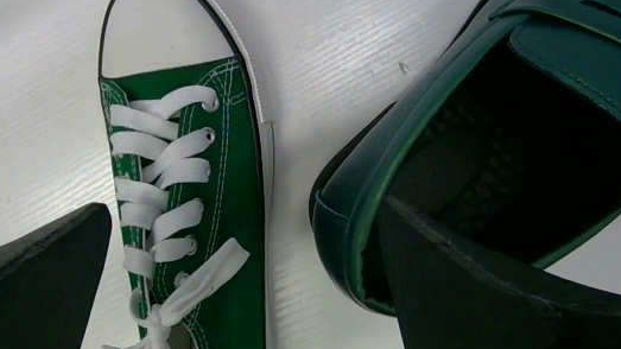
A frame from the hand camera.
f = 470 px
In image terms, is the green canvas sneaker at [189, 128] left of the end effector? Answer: Yes
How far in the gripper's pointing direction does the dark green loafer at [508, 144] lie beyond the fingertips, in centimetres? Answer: Around 6.5 cm forward.
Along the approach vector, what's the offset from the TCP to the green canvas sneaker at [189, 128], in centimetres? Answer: That'd be 7.3 cm.
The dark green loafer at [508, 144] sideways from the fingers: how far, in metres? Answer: Roughly 0.126 m right for the dark green loafer at [508, 144].
